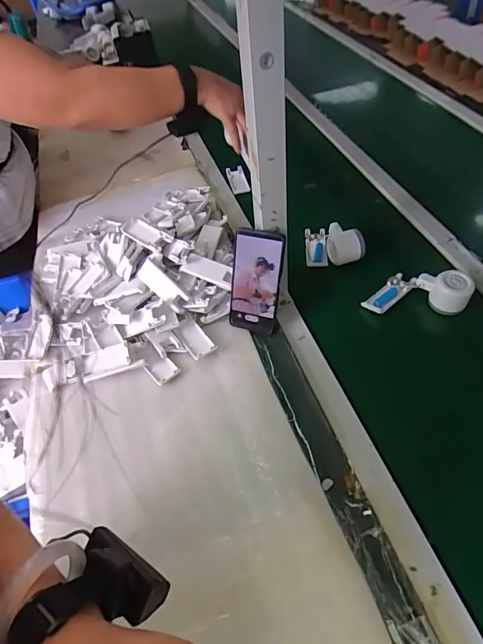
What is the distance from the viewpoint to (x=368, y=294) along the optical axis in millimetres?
690

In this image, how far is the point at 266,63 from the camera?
1.414 ft

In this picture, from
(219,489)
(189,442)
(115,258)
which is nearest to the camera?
(219,489)

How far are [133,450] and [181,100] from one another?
54.3 centimetres

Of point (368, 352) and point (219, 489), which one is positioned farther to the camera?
point (368, 352)

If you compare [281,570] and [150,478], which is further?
[150,478]

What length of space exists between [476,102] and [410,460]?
1017 millimetres

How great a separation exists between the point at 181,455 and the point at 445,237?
642 millimetres

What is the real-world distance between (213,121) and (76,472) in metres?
0.581

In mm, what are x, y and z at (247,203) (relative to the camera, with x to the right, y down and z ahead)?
(13, -276, 921)

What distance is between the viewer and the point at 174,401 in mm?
593

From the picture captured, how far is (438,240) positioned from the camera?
78.4 cm

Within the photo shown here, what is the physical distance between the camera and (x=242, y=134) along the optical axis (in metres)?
0.683

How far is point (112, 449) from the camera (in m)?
0.561

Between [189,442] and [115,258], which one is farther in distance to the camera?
[115,258]

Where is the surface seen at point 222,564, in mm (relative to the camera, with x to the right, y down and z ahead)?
(-22, 279, 457)

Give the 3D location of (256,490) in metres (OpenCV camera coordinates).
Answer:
(0.019, 0.210, 0.495)

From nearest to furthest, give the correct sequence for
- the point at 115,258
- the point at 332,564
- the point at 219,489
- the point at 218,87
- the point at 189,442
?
the point at 332,564 < the point at 219,489 < the point at 189,442 < the point at 218,87 < the point at 115,258

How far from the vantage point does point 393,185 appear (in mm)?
873

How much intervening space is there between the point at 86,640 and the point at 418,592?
0.361 meters

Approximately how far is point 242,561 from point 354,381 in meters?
0.425

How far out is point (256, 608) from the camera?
0.431 m

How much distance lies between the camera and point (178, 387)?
60.5 centimetres
